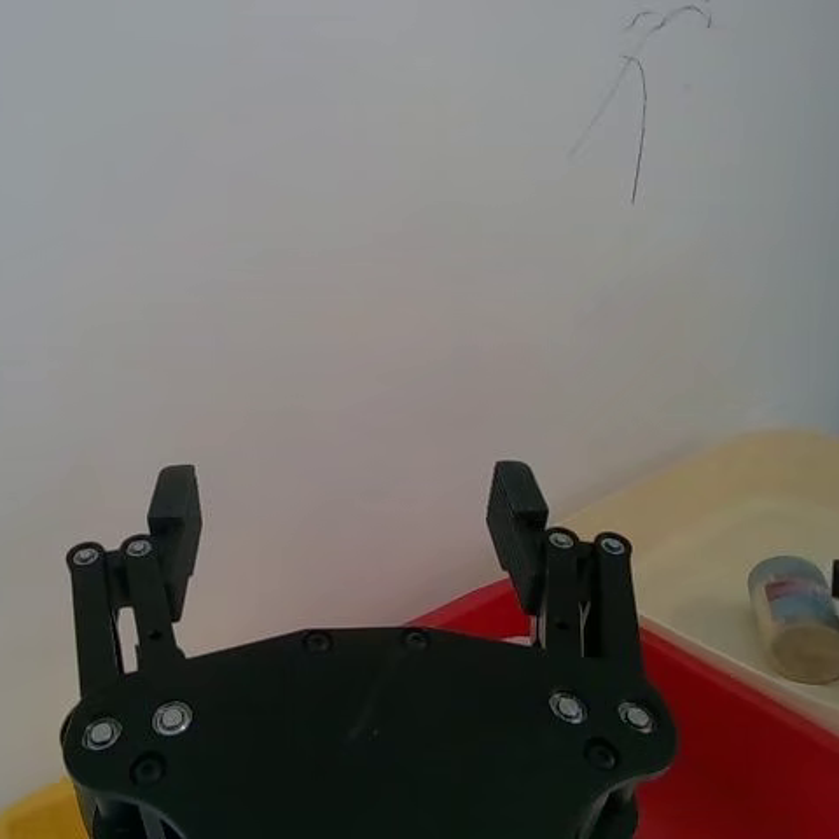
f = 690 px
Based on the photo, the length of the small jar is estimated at 0.094 metres.
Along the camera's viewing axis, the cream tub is 0.650 metres out.
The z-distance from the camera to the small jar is 0.443 metres.
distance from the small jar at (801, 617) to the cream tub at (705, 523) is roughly 0.214 metres
